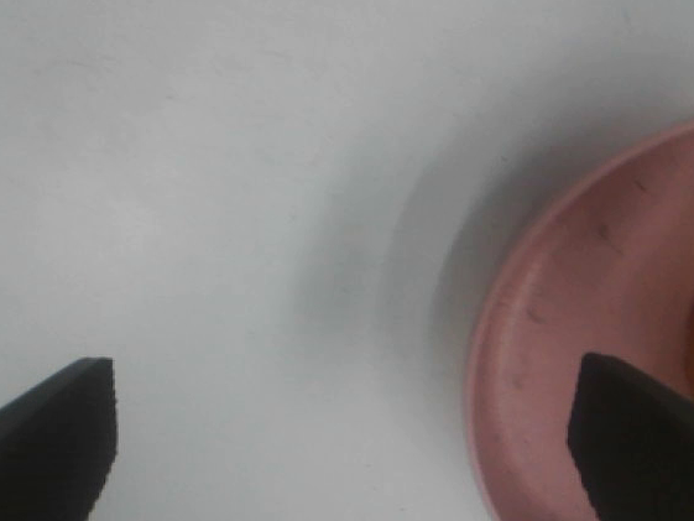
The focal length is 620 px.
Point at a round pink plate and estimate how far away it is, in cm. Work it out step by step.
Position in the image: (567, 340)
Edge pixels: (493, 293), (682, 354)
Span in the image = sqrt((682 - 493)**2 + (354 - 293)**2) = 199 px
Physical span ~ 7.6 cm
Depth = focal length * physical span / span in the image = 620 * 7.6 / 199 = 23.7 cm
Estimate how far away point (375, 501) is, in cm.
22.9
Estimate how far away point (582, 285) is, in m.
0.224
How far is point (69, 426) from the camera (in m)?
0.101
